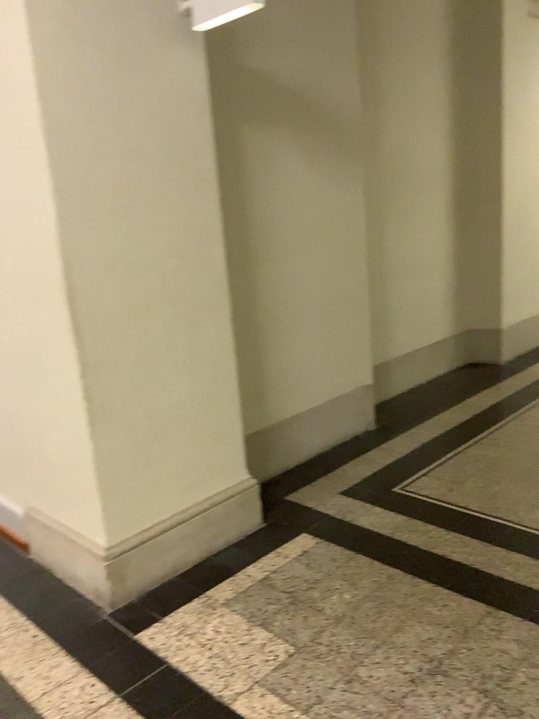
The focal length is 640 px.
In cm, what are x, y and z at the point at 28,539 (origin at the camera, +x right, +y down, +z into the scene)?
(-114, 85, 303)

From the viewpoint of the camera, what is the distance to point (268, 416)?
3.57 metres

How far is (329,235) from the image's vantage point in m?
3.76

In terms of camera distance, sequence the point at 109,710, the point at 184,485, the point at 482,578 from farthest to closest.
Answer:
1. the point at 184,485
2. the point at 482,578
3. the point at 109,710

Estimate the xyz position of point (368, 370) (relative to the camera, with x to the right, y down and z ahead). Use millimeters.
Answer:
(659, 76, 4262)

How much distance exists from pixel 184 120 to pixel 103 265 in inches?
26.9

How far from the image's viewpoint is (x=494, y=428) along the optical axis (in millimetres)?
4098

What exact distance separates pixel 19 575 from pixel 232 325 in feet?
5.02

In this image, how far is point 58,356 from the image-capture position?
94.6 inches

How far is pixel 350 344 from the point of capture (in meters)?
4.01

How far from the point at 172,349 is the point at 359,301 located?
1.68m

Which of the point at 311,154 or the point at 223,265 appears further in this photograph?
the point at 311,154

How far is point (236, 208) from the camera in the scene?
3251mm

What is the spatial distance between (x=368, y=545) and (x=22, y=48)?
2321 millimetres

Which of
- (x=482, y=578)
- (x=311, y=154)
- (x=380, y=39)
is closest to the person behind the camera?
(x=482, y=578)

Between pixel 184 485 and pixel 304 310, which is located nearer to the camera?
pixel 184 485

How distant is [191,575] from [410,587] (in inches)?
35.5

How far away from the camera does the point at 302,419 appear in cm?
377

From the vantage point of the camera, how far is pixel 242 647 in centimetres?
222

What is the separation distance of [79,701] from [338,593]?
3.29ft

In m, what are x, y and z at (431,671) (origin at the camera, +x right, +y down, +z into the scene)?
(0.52, 0.99, 2.03)

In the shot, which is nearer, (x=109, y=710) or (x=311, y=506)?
(x=109, y=710)

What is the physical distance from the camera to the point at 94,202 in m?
2.32
